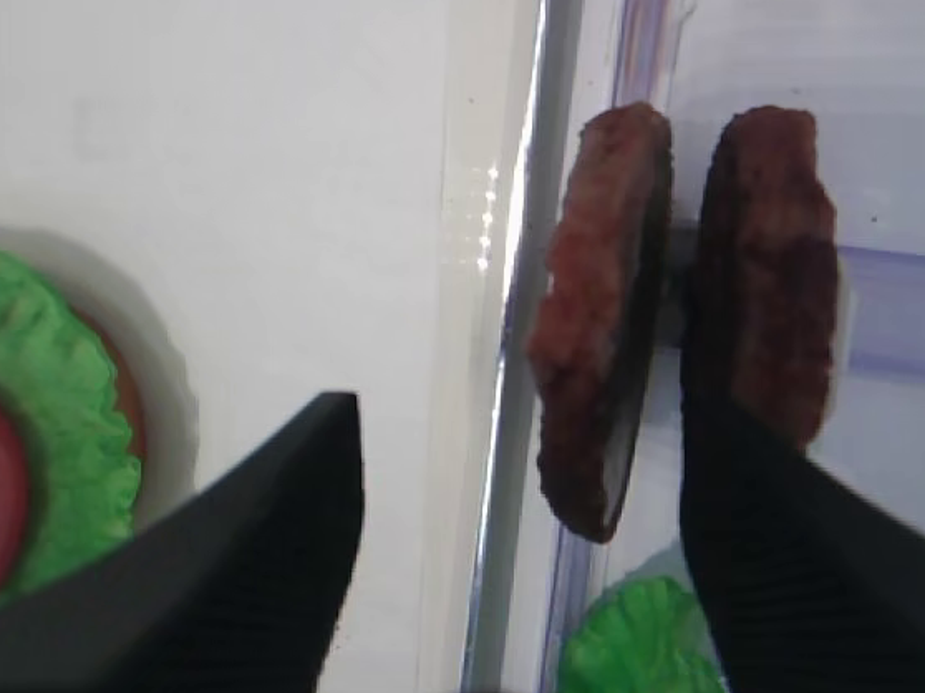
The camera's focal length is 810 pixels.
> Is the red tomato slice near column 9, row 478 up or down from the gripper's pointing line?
down
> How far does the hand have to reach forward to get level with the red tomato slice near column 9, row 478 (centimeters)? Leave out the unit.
8
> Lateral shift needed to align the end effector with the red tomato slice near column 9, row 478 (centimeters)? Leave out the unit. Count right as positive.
-14
